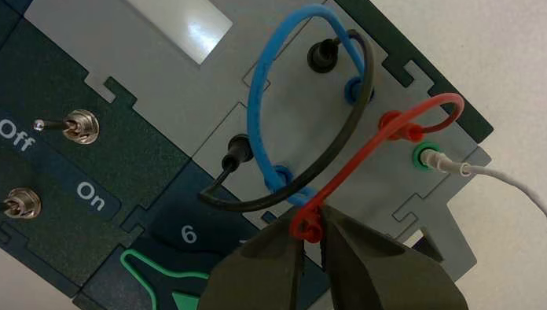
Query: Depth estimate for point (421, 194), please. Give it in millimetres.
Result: approx. 164 millimeters
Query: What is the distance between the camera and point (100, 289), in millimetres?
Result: approx. 189 millimeters
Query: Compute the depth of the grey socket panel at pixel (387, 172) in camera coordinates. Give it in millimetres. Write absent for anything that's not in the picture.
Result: approx. 163 millimeters
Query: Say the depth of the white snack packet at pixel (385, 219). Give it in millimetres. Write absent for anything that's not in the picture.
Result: absent
